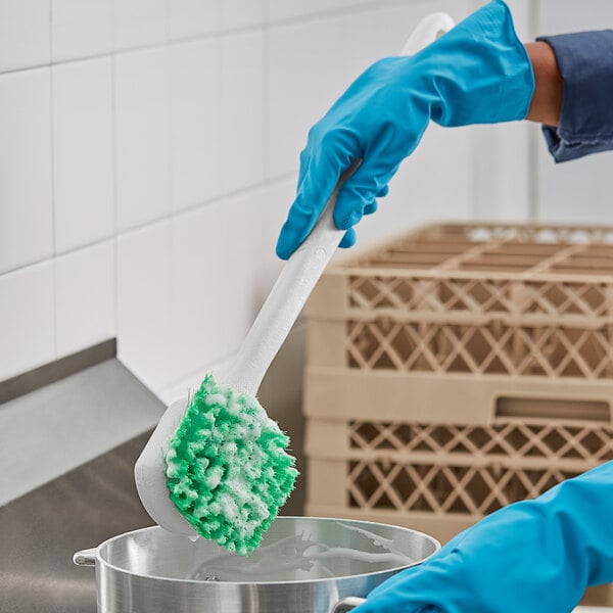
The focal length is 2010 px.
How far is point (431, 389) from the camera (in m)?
2.390
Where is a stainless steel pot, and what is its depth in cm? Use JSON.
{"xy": [254, 578], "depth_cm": 179.3}
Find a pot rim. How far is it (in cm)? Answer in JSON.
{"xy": [273, 582], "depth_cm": 157.6}
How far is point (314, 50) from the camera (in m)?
2.671
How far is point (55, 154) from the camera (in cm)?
197.9
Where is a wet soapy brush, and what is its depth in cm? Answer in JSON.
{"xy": [229, 422], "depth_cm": 162.6}
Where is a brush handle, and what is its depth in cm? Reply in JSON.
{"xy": [304, 262], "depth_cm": 167.6}
